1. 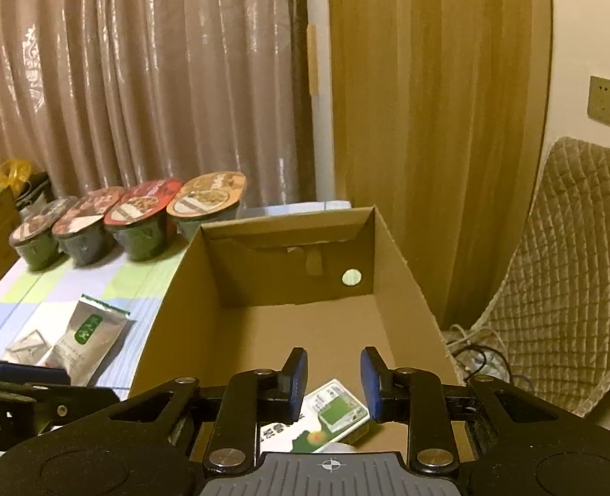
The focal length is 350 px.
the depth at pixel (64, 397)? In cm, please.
approximately 10.8 cm
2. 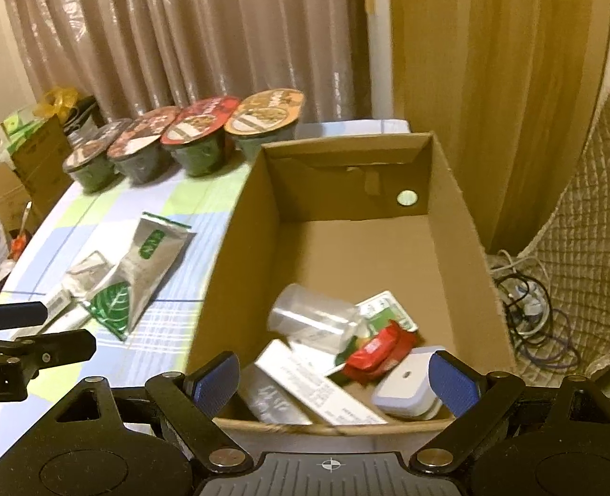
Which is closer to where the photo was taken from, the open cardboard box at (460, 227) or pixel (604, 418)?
pixel (604, 418)
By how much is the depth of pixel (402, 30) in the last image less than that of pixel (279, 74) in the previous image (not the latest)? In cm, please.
77.9 cm
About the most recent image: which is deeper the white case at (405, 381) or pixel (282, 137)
pixel (282, 137)
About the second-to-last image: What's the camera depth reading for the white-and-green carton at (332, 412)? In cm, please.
approximately 28.7 cm
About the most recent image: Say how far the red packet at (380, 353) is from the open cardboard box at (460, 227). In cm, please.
approximately 13.6 cm
